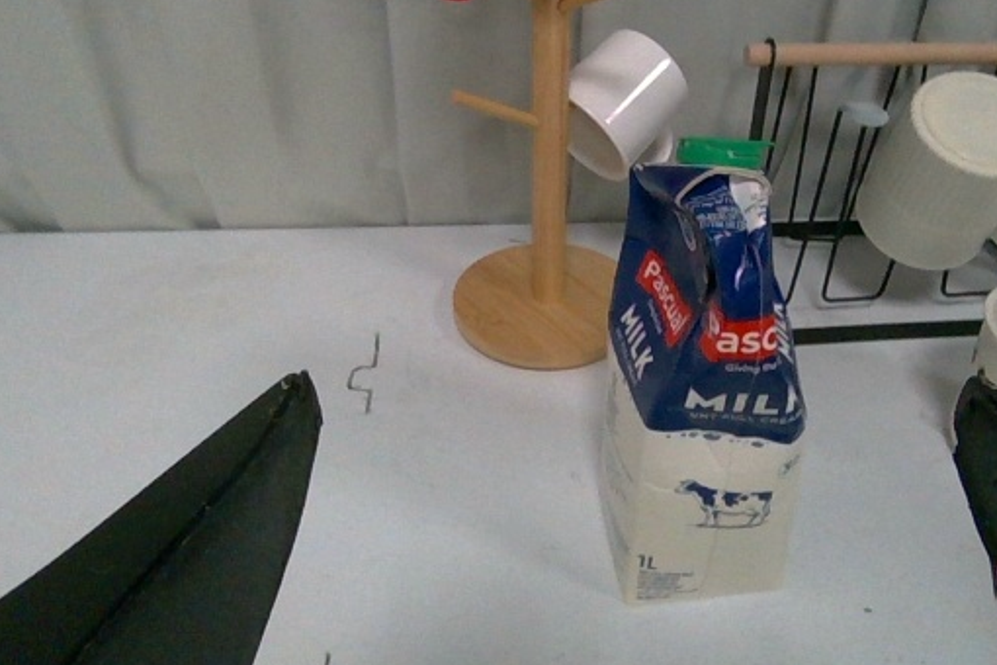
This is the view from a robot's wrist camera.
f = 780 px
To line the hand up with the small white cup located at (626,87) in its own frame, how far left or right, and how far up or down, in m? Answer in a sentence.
The in-plane displacement from the gripper axis to the small white cup located at (626,87) amounts to 0.036 meters right and 0.093 meters down.
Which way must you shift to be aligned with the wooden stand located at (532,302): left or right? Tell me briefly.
Left for the wooden stand located at (532,302).
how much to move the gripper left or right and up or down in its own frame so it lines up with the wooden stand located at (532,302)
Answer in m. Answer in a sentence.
In the tool frame, pointing the fingers straight at the wooden stand located at (532,302) calls for a shift of 0.020 meters left and 0.234 meters down.
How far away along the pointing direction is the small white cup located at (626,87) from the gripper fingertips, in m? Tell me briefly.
0.356 meters forward.
